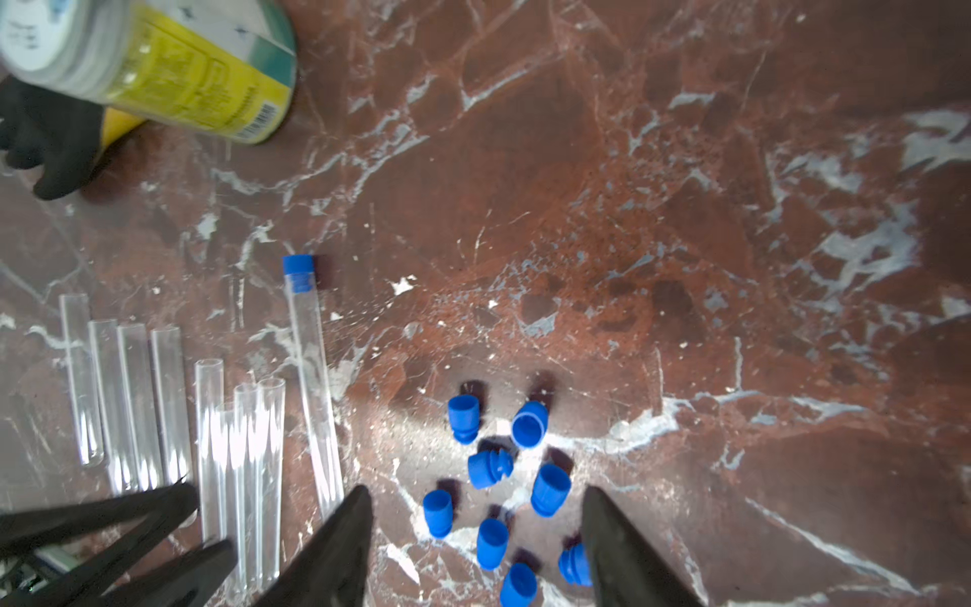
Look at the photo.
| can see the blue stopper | True |
